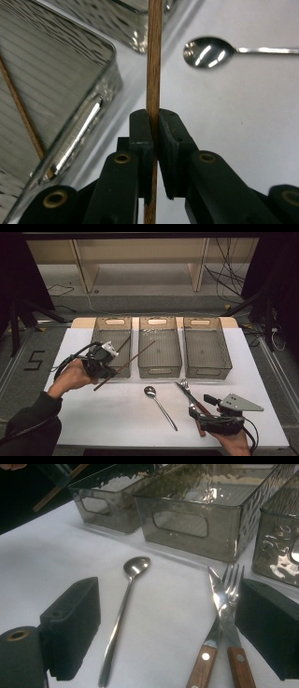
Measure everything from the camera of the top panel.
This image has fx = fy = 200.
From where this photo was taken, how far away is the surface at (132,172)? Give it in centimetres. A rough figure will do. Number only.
6

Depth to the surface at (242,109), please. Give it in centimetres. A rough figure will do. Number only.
22

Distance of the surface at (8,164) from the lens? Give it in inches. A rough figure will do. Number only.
8

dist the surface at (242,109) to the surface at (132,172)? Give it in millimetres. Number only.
192

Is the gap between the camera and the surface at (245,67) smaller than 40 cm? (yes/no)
yes

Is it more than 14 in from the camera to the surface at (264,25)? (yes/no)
no

